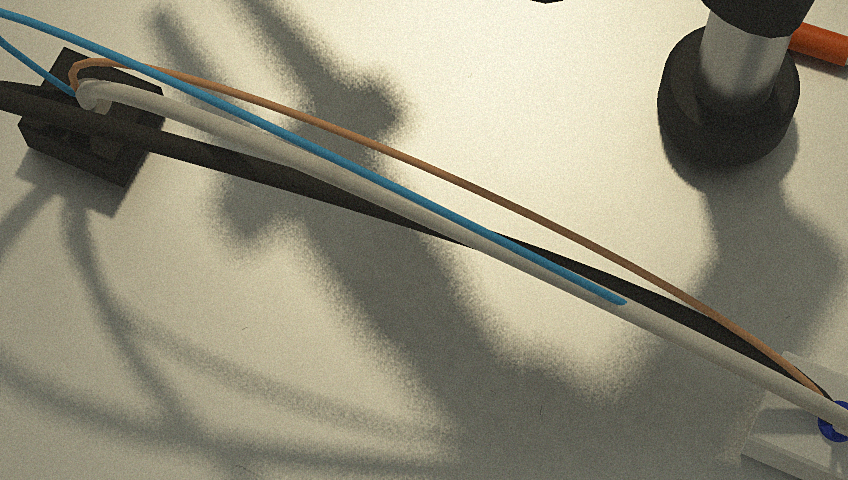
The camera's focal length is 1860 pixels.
(1) Work out how far pixel (432, 371) is from the camera's viewpoint. A rough figure will do. Spell it out.
Solution: Ninety-eight centimetres
(2) What's the distance to pixel (748, 58) from the camera position? A rough figure will do. Spell it out.
Solution: Ninety-three centimetres
(3) Looking at this photo, what's the depth of pixel (169, 144)? A rough figure will do. Spell it out.
Solution: Eighty-six centimetres
(4) What's the camera's distance to pixel (700, 45)? A rough figure will do. Spell it out.
Solution: Ninety-seven centimetres
